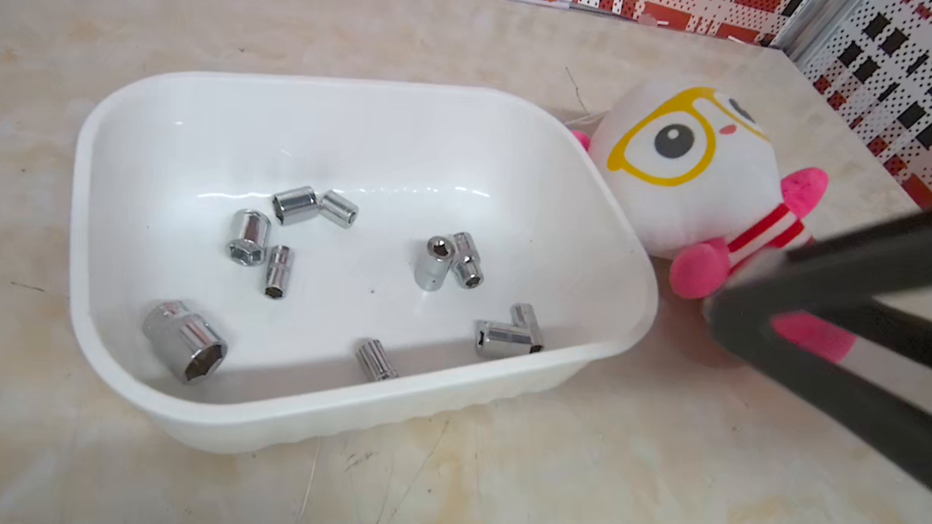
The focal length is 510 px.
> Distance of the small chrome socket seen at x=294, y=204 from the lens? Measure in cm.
27.9cm
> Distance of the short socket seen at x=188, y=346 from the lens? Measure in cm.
21.3cm
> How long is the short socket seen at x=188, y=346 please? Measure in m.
0.035m
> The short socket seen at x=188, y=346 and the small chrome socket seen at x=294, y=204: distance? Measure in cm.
9.9cm
